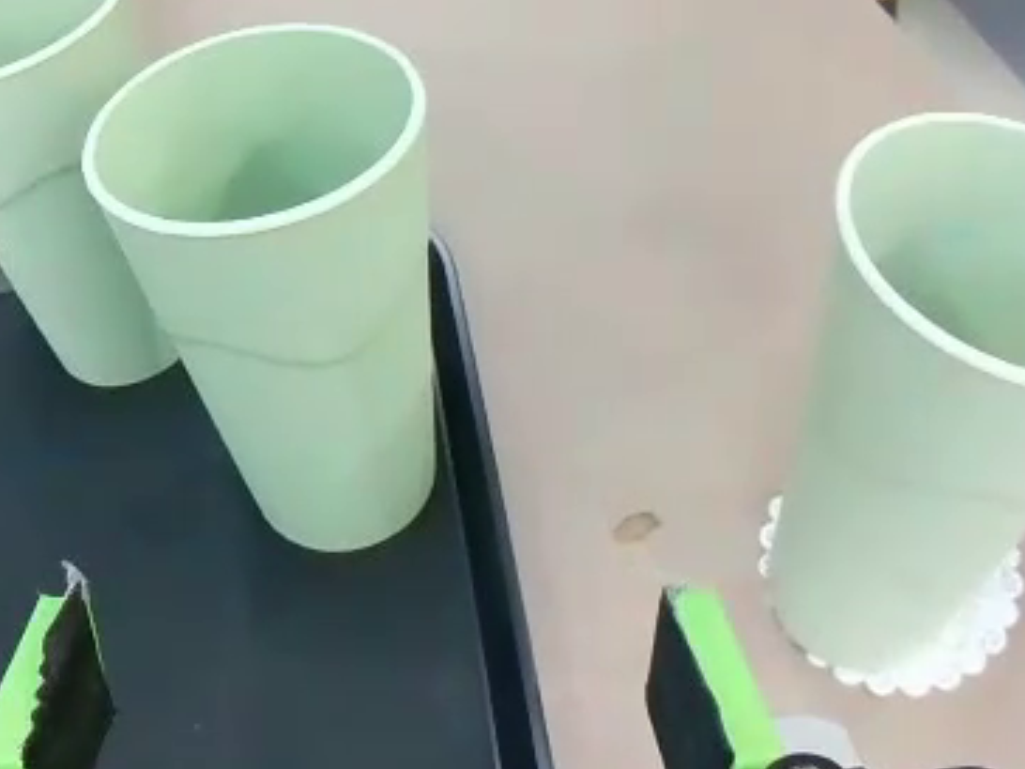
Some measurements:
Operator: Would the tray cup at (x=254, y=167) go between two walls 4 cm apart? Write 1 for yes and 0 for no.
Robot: 0
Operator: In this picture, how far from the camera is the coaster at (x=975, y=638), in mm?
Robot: About 283 mm.
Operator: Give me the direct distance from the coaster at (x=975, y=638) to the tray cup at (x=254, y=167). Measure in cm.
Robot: About 27.7 cm.
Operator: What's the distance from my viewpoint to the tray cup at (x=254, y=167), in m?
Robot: About 0.304 m.
